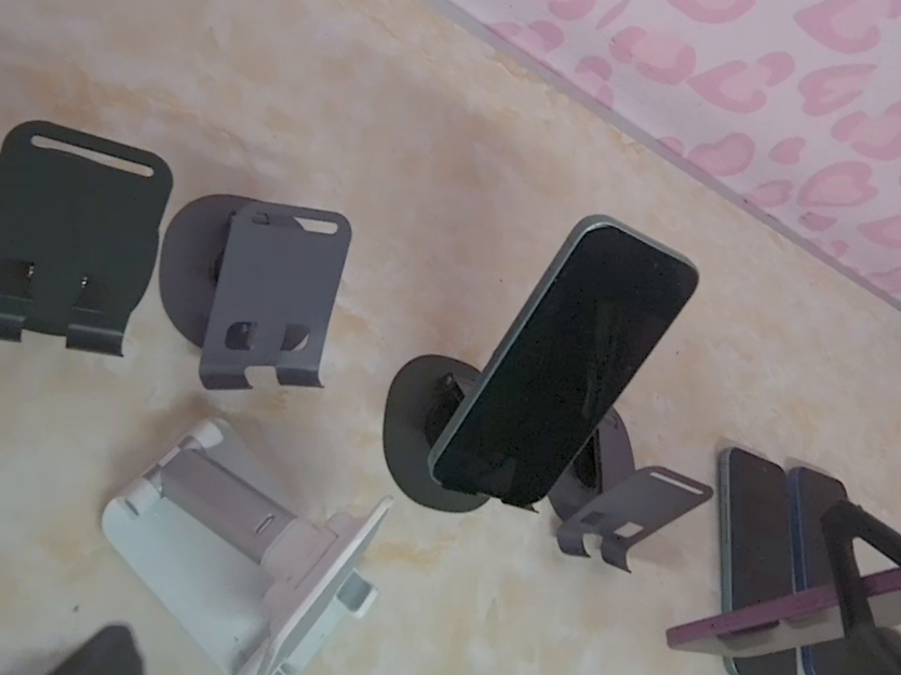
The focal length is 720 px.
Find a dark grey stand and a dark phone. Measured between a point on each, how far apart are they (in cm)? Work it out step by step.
Dark grey stand: at (254, 257), depth ~ 32.7 cm
Dark phone: at (615, 288), depth ~ 32.1 cm
Difference across the image ~ 16.2 cm
Depth difference = 32.7 - 32.1 = 0.6 cm
Straight-line distance = sqrt(difference across the image**2 + depth difference**2) = sqrt(16.2**2 + 0.6**2) = 16.2 cm
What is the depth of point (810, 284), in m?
0.72
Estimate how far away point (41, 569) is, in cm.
28.9
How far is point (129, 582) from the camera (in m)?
0.30
